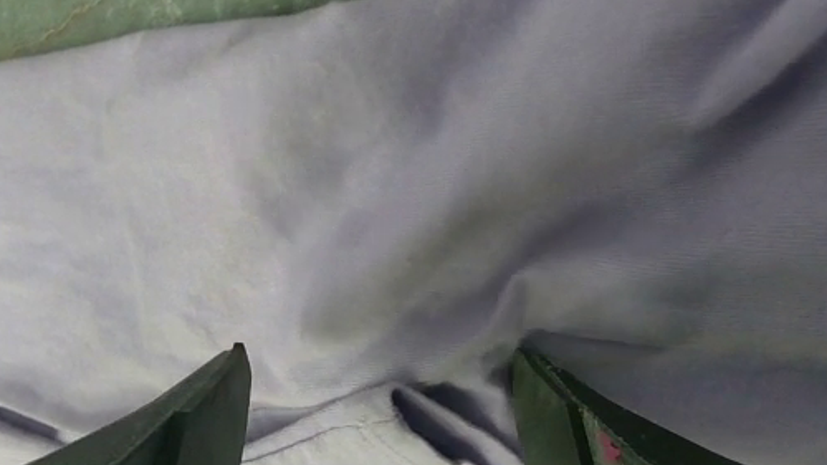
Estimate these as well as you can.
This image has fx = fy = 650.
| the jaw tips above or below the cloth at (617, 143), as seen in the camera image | below |
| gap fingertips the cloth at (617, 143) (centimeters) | 7.0 |
